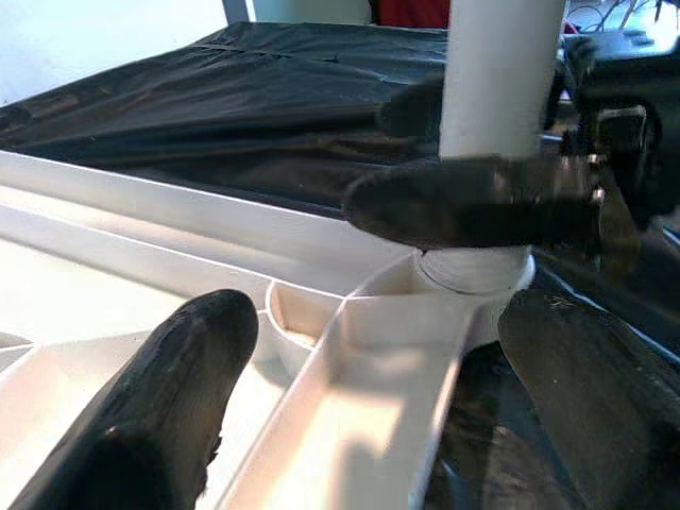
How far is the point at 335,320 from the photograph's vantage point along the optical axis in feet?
0.57

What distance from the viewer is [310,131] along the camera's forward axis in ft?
1.27

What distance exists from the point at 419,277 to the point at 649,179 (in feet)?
0.30

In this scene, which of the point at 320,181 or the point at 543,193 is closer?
the point at 543,193

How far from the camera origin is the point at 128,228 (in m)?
0.28

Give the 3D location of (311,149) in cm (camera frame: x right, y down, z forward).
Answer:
(-2.4, -9.2, 36.1)

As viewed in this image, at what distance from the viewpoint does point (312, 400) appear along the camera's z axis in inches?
6.32

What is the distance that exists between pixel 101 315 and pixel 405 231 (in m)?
0.17

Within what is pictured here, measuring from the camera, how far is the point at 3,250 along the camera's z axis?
0.838ft

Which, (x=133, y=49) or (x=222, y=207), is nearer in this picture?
(x=222, y=207)

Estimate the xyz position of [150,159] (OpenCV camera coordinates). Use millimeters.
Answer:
(-175, -91, 391)

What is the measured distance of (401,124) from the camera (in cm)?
19.1

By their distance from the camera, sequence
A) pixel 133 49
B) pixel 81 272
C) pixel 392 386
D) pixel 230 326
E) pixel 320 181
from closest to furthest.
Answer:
pixel 230 326, pixel 392 386, pixel 81 272, pixel 320 181, pixel 133 49

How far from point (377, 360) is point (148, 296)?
0.13 m

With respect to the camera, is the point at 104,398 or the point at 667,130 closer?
the point at 104,398

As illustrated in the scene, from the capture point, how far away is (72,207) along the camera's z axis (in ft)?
0.97

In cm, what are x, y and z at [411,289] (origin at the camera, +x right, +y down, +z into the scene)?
(3.2, 1.4, 19.2)

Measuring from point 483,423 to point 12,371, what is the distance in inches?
7.59

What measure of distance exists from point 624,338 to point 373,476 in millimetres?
102

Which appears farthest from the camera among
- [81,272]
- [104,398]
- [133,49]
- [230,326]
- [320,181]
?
[133,49]

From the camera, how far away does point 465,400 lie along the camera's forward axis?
16.7 centimetres

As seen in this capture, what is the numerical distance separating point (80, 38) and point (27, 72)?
0.10 meters

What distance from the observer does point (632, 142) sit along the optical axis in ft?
0.40
